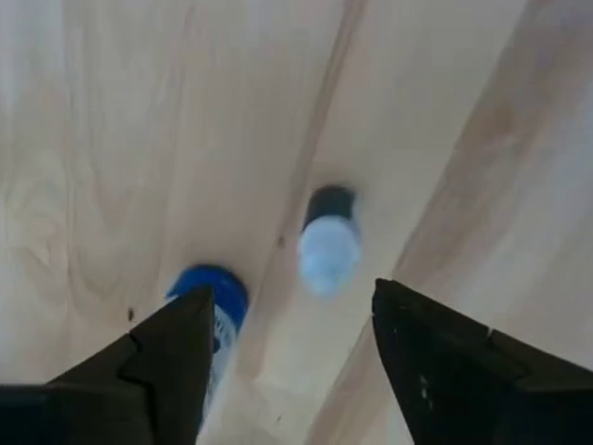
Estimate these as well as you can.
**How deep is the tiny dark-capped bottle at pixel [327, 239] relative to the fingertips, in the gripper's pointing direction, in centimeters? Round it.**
about 3 cm

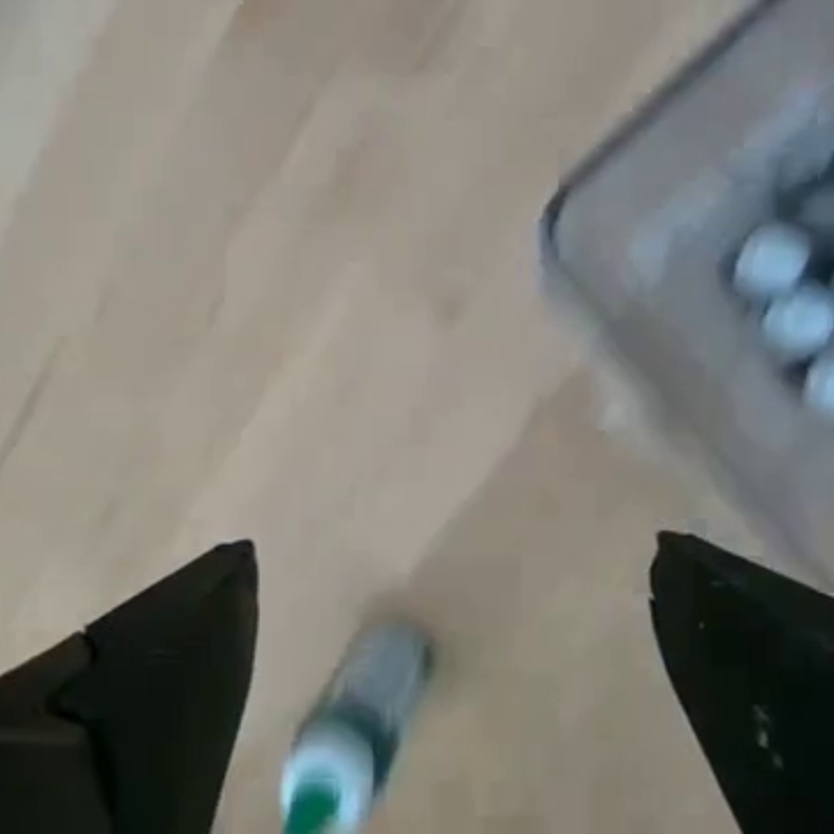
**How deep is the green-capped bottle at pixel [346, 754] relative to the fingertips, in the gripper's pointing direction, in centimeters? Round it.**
about 9 cm

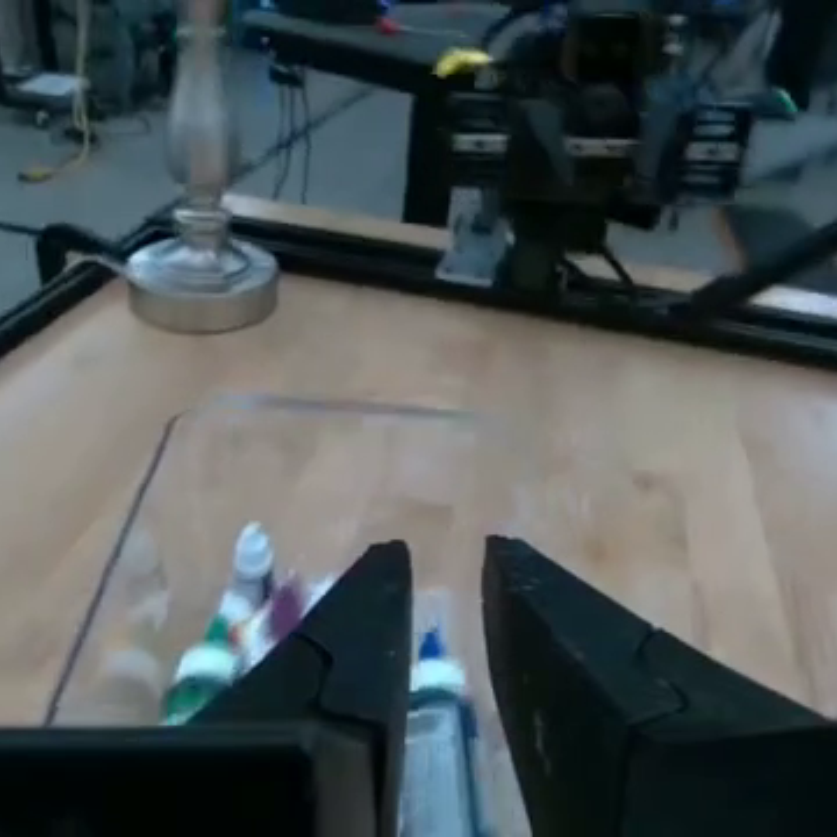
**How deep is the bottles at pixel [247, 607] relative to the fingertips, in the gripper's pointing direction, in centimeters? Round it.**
about 22 cm

